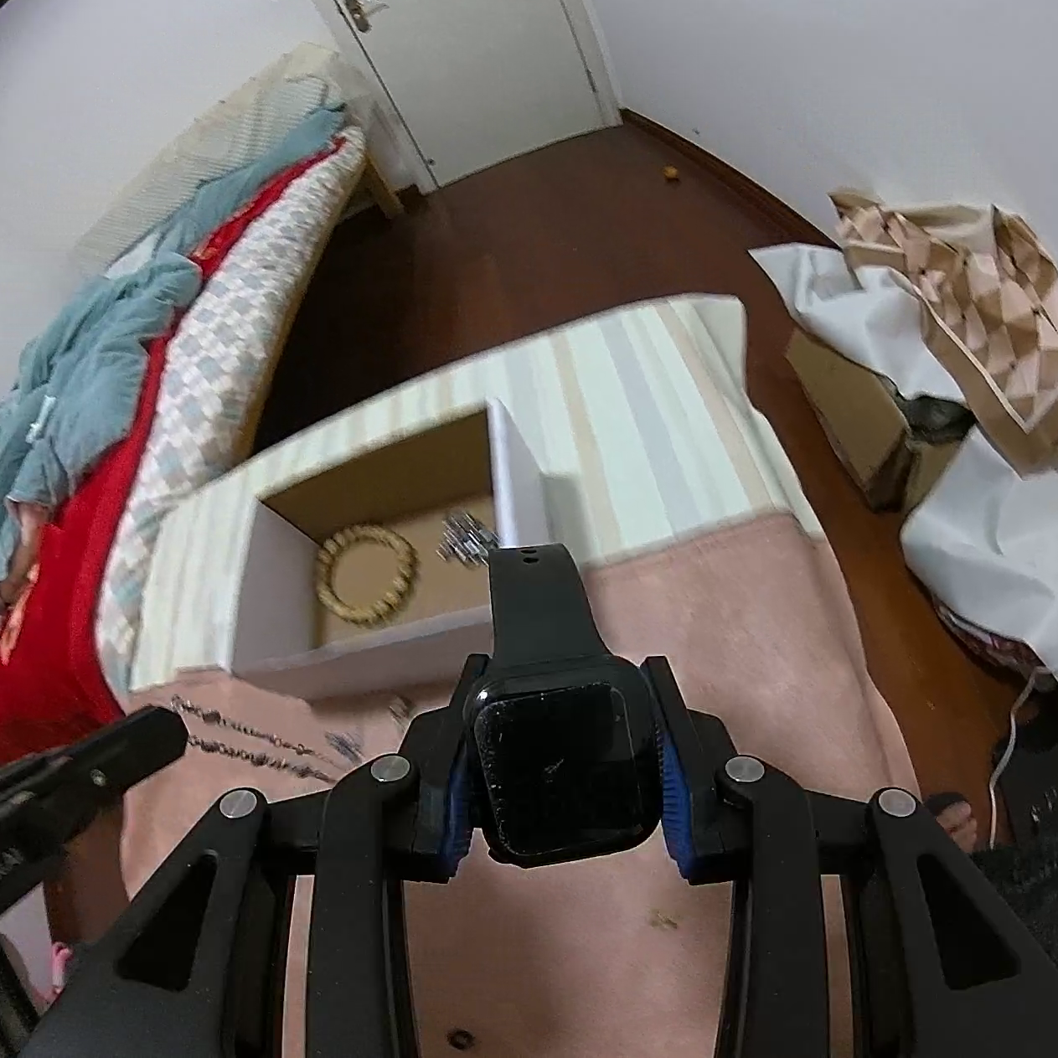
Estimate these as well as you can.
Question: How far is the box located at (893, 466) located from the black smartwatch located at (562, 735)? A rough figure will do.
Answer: ~25 inches

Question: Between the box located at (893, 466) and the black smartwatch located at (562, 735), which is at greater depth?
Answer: the box

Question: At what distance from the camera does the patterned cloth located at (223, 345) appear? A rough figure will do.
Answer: ~24 inches

